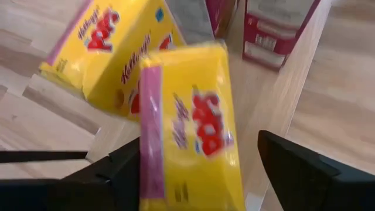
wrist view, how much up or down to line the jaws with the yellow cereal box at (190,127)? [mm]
Up: 22 millimeters.

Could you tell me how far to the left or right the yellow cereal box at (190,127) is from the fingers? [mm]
Left: 11 millimeters.

